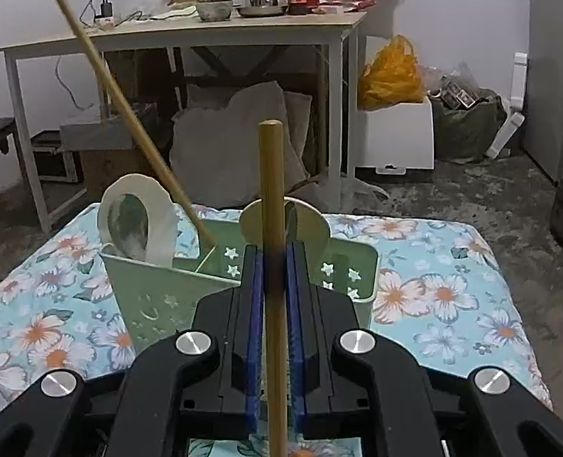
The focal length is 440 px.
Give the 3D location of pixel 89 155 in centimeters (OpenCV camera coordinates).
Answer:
(-69.2, -24.4, 145.0)

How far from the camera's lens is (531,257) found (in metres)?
1.29

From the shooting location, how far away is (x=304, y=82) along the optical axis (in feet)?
6.01

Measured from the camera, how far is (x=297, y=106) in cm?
163.3

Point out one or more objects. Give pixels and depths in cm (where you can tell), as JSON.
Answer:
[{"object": "floral-cloth worktop", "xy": [425, 287], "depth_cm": 42.8}, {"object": "wooden chopstick", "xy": [113, 85]}, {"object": "green utensil caddy", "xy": [162, 294], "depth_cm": 27.9}]

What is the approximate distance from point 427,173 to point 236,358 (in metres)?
1.95

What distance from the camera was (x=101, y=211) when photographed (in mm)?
304

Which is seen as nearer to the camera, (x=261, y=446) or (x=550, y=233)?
(x=261, y=446)

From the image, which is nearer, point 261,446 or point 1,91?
point 261,446

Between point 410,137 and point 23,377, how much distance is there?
172.9cm

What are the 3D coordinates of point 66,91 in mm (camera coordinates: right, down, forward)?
(-1110, -667, 1971)

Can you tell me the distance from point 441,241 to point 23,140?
4.720ft

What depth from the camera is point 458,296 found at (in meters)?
0.42

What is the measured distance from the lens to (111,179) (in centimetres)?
148.7

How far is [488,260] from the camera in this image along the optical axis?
479 mm

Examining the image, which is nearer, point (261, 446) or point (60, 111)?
point (261, 446)

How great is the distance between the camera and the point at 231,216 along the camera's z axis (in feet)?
1.86

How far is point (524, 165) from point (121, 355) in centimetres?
209.7
